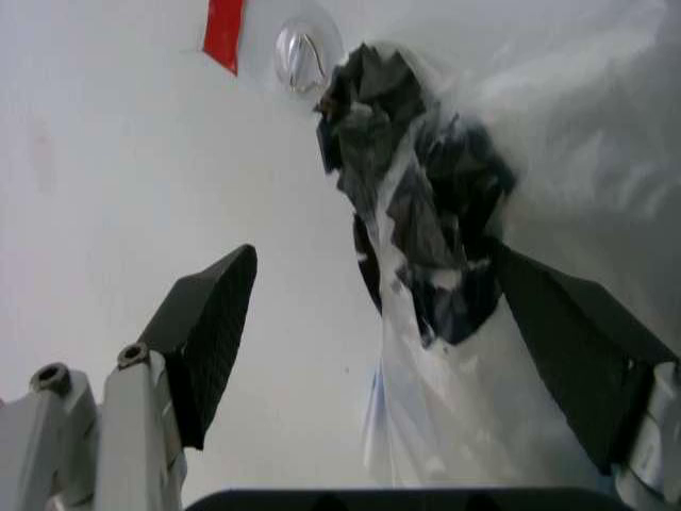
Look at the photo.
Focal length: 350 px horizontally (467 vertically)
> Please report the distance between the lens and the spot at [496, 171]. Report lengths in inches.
4.7 in
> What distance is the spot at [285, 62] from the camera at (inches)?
7.2 in
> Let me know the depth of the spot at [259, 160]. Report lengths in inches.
8.5 in
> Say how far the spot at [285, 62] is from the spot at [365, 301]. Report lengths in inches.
4.4 in
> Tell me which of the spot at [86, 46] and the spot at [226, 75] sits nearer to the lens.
The spot at [226, 75]
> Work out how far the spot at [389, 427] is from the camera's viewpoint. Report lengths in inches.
9.6 in
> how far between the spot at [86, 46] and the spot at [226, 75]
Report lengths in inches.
4.9 in
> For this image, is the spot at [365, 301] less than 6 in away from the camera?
No
